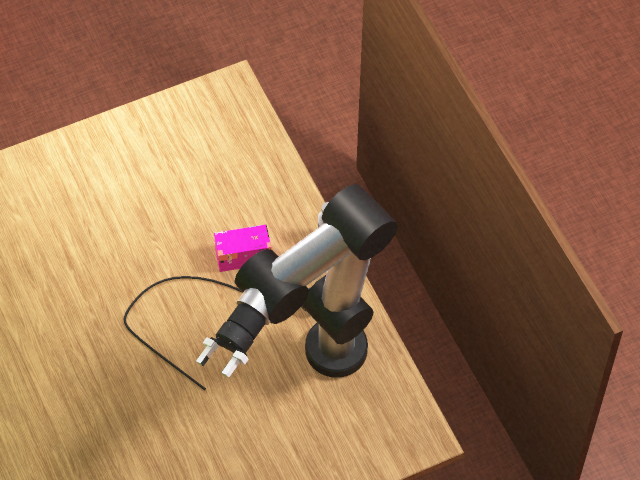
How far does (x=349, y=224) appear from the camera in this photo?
3925 mm

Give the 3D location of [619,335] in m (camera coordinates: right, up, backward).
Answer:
(0.624, -0.199, -4.073)

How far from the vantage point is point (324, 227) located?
13.040ft

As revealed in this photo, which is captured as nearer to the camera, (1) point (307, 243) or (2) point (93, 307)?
(1) point (307, 243)

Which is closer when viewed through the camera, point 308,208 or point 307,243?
point 307,243

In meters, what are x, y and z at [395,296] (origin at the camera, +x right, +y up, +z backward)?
(0.203, -0.152, -5.260)

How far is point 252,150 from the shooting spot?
4655 mm

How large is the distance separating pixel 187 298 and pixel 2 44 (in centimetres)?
155.7

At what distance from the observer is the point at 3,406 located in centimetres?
429.9

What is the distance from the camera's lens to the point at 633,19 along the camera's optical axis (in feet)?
18.87

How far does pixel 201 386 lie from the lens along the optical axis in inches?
170.17

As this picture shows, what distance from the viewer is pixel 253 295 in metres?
4.01

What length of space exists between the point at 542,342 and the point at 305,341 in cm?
57.0

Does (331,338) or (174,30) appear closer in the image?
(331,338)

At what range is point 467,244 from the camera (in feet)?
15.66

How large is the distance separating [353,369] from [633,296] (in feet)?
4.00

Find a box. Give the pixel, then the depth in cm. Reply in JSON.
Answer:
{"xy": [240, 246], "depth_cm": 443.0}

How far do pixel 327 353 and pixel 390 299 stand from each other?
0.96 m
